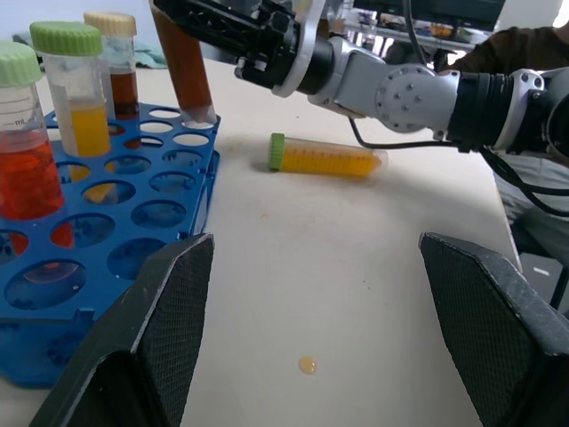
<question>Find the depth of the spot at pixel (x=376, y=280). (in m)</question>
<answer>0.234 m</answer>
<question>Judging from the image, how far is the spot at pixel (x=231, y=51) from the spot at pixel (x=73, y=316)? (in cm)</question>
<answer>21.8 cm</answer>
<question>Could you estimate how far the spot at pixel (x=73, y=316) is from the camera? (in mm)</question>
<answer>129 mm</answer>
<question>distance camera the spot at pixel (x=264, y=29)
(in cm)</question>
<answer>25.5 cm</answer>
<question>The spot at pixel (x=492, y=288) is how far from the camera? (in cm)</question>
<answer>6.8 cm</answer>
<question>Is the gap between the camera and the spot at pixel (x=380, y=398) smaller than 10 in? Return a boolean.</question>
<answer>true</answer>
